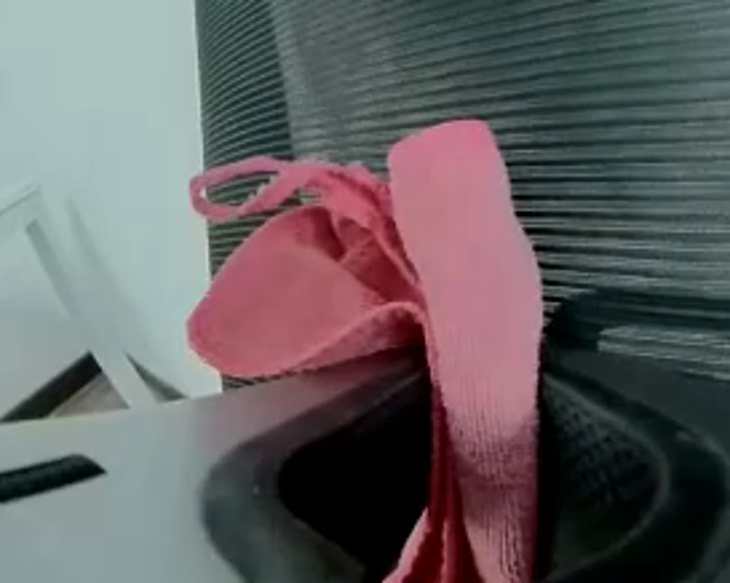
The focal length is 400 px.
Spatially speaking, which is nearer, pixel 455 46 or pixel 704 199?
pixel 704 199

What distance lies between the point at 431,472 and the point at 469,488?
10 mm

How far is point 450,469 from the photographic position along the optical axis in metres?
0.10

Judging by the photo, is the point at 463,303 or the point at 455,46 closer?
the point at 463,303

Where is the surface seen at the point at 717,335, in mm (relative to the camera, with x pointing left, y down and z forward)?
(-86, 18, 81)

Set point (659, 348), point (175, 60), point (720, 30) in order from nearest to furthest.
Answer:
point (720, 30) < point (659, 348) < point (175, 60)

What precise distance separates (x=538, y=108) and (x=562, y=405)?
77 millimetres

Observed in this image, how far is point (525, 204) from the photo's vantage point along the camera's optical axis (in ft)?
0.36

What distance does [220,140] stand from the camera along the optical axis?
0.21m

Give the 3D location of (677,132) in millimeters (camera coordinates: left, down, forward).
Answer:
(-73, -33, 71)

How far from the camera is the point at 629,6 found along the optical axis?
0.218 ft

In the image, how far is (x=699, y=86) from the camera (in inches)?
2.48

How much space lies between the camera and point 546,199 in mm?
105

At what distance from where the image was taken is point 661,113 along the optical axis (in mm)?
72

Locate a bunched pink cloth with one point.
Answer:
(413, 268)

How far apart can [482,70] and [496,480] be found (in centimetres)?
11.2

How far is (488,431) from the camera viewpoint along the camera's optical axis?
0.294ft
